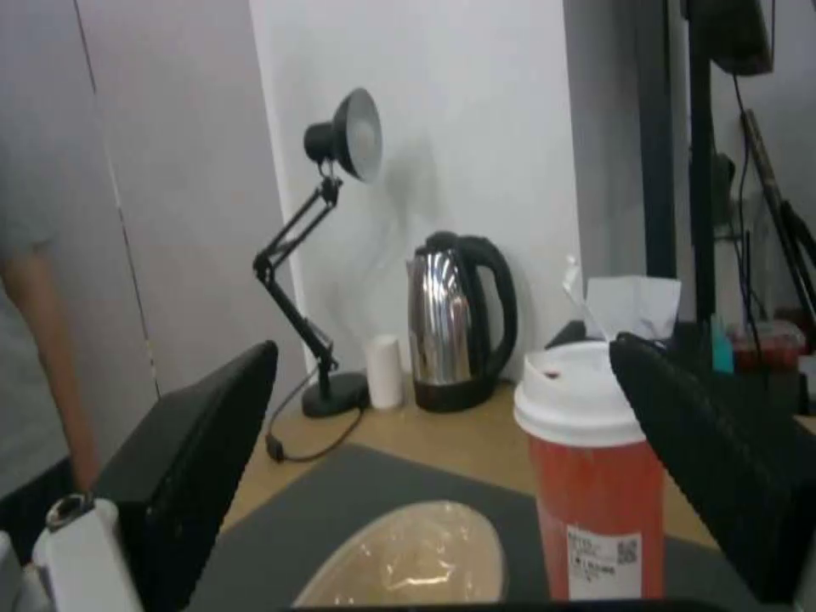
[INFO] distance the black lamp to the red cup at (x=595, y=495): 25.6 in
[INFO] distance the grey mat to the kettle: 10.7 in
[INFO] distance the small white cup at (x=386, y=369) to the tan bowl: 16.4 in
